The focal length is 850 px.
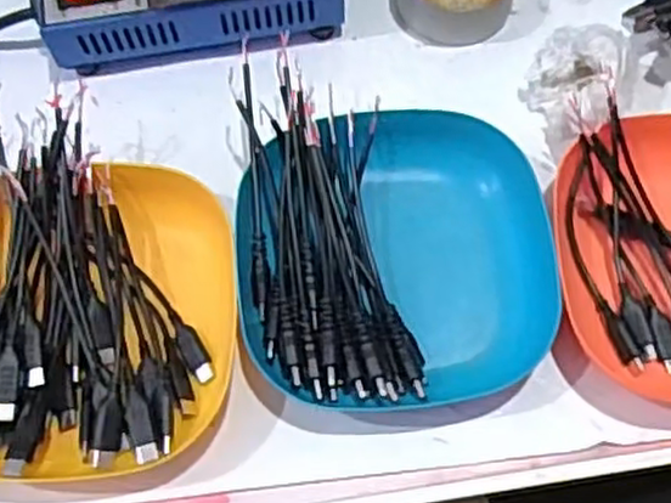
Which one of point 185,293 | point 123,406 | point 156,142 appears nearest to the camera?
point 123,406

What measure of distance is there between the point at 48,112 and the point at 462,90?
20.3 centimetres

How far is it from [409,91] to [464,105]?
0.030 metres

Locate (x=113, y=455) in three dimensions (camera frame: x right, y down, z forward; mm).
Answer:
(-91, 84, 356)

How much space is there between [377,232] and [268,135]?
0.070 meters

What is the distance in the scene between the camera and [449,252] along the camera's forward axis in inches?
15.65

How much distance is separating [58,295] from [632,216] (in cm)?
26.1

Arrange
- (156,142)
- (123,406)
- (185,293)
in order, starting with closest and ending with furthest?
(123,406)
(185,293)
(156,142)

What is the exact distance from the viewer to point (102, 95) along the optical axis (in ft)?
1.454

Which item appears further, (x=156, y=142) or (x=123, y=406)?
(x=156, y=142)

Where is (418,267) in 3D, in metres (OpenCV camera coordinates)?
(0.039, 0.008, 0.399)

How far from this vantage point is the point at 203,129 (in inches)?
17.13

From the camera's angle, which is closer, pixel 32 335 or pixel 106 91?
pixel 32 335

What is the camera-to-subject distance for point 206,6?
0.424m

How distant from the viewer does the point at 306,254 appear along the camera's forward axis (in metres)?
0.382

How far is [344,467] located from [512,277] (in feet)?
0.368

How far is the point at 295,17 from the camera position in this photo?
1.418 ft

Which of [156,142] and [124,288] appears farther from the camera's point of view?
[156,142]

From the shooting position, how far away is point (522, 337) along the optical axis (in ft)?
1.216

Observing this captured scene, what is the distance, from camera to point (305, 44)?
450 millimetres

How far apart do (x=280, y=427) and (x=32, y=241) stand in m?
0.137

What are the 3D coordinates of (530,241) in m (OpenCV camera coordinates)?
(0.089, -0.005, 0.385)

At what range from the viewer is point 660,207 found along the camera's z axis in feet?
1.342
